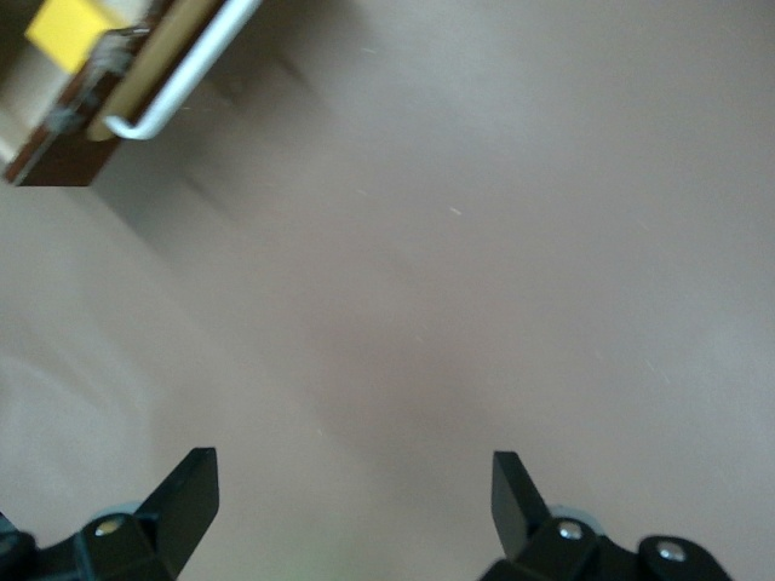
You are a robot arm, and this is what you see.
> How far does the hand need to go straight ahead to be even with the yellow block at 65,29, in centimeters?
around 21.6 centimeters
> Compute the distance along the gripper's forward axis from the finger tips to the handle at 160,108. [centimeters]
around 22.7 centimeters
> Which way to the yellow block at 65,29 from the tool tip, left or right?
left
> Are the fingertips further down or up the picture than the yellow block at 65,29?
down
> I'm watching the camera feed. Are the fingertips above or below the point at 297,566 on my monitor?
above
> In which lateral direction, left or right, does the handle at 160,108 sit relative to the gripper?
left
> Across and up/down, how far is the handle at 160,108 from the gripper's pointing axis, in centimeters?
16.9 centimeters left, then 18.0 centimeters up
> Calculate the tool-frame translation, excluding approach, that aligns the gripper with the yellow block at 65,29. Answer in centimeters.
23.1 centimeters left, then 23.4 centimeters up
